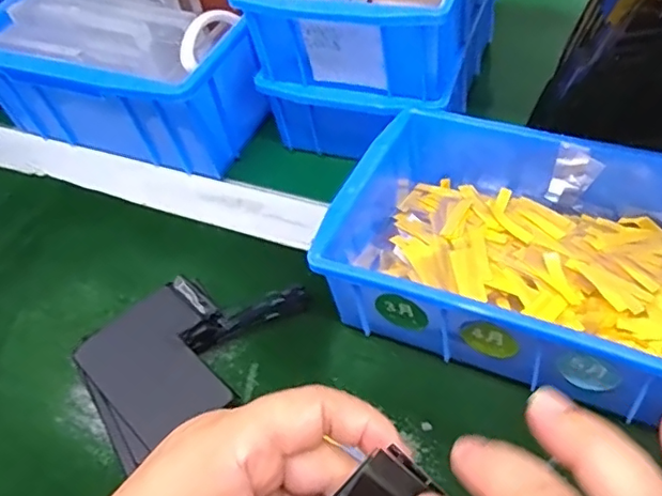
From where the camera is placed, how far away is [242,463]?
186 millimetres

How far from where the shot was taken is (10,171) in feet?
1.601

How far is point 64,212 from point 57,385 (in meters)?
0.141

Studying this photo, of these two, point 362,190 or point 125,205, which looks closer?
point 362,190

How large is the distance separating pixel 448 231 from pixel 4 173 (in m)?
0.348

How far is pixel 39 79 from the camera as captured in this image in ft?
1.363

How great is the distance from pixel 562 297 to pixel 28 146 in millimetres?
424

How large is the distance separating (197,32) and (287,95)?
80 mm

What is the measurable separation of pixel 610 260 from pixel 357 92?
18.4 cm

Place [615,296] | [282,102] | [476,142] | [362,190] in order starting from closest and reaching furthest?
[615,296] → [362,190] → [476,142] → [282,102]

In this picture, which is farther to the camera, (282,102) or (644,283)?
(282,102)

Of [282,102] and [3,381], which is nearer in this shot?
[3,381]

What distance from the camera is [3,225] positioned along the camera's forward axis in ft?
1.468

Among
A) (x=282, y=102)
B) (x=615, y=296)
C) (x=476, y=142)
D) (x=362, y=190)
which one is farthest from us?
(x=282, y=102)

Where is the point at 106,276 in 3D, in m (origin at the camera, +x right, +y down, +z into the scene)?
(-0.143, 0.019, 0.400)

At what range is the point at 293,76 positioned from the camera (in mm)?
396

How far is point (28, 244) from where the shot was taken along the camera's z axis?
432 millimetres

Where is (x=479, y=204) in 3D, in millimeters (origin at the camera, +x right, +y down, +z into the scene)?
(90, -26, 360)

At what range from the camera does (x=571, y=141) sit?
1.070ft

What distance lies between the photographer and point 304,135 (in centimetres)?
44.6

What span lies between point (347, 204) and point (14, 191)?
283mm

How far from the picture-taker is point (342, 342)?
344 mm

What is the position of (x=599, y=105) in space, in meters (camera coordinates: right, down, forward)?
(0.188, -0.100, 0.413)
